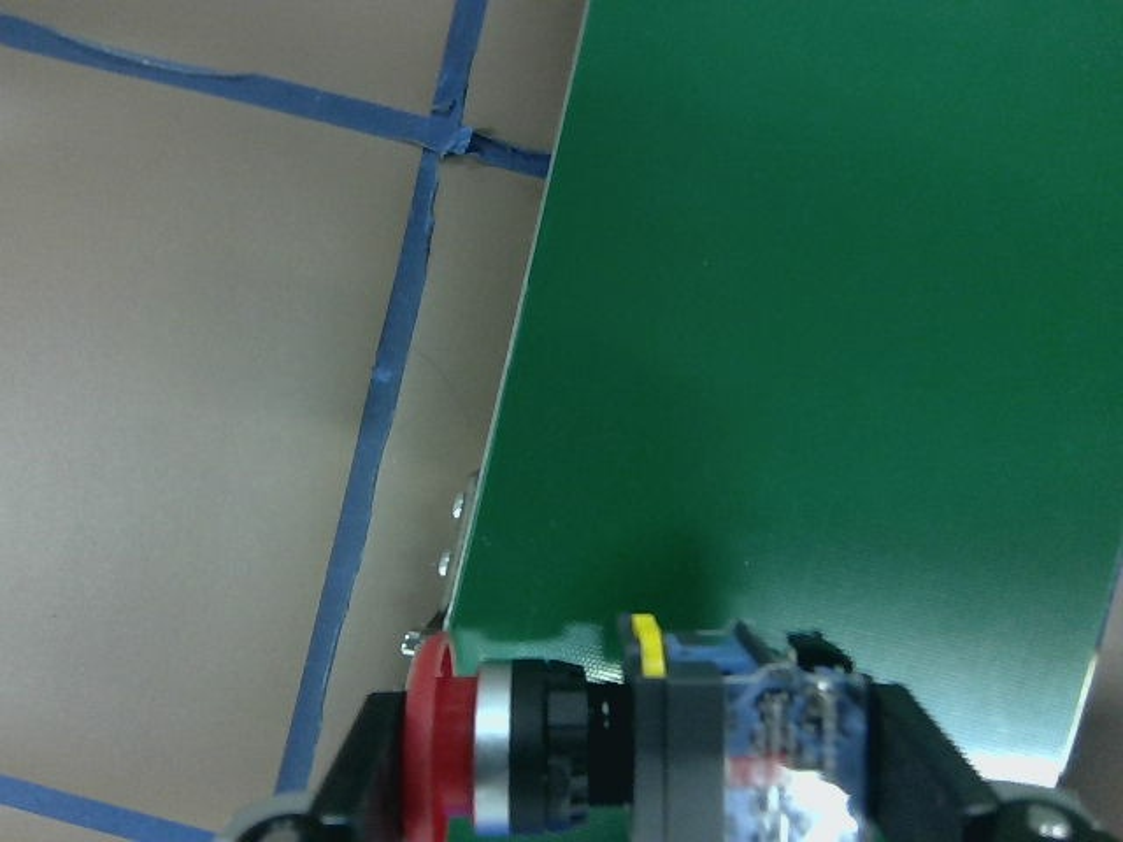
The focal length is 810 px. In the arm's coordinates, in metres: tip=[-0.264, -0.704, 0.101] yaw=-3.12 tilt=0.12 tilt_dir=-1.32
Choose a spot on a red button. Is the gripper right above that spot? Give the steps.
Red button: at (579, 727)
Going straight down, the gripper lands at: (629, 715)
Offset right in the picture ≈ -0.009 m
Offset up in the picture ≈ 0.006 m
Picture right, in the arm's axes = (cos(yaw), sin(yaw)) = (cos(-3.12), sin(-3.12)) = (-1.000, -0.022)
Picture up, in the arm's axes = (-sin(yaw), cos(yaw)) = (0.022, -1.000)
Move = offset right * picture right + offset up * picture up = -0.009 * (-1.000, -0.022) + 0.006 * (0.022, -1.000) = (0.009, -0.006) m
Goal = tip + move = (-0.264, -0.704) + (0.009, -0.006) = (-0.255, -0.710) m
Distance to move = sqrt(0.009^2 + (-0.006)^2) = 0.011 m
Lined up (within 0.02 m)? 0.011 < 0.02, so yes
